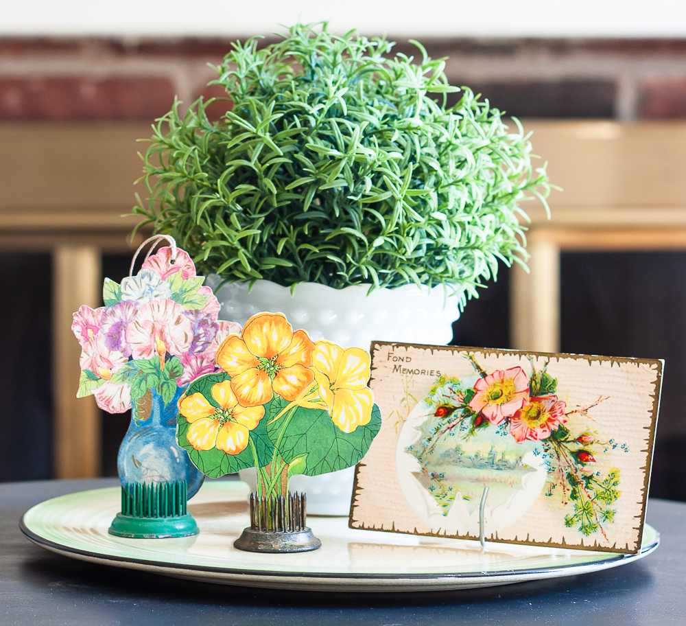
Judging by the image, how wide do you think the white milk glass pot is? 132 mm
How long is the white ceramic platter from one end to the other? 290 mm
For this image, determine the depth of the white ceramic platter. 568 mm
